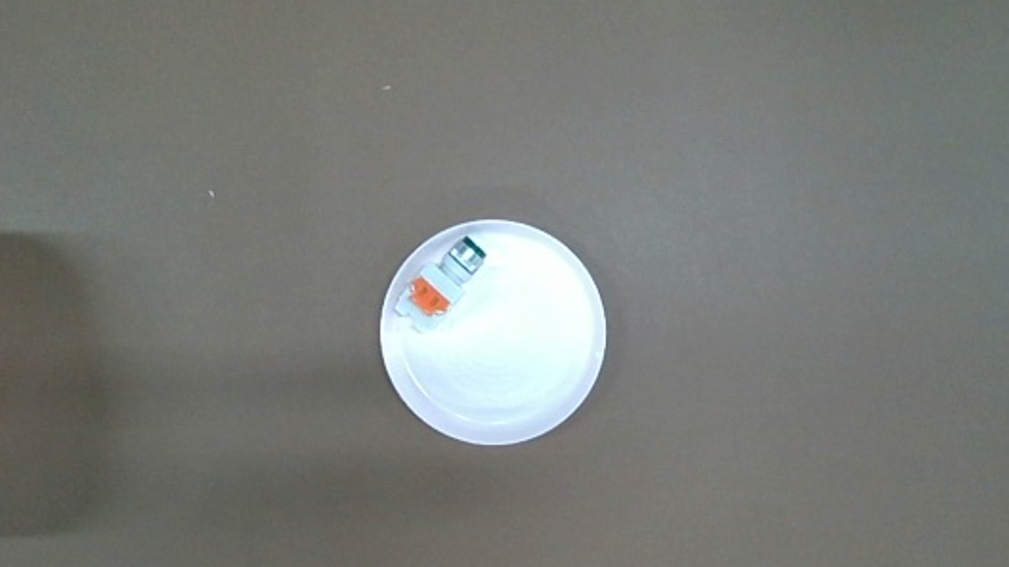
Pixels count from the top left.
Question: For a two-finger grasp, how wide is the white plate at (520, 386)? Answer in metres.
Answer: 0.186 metres

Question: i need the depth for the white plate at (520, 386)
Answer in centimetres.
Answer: 62.4 centimetres

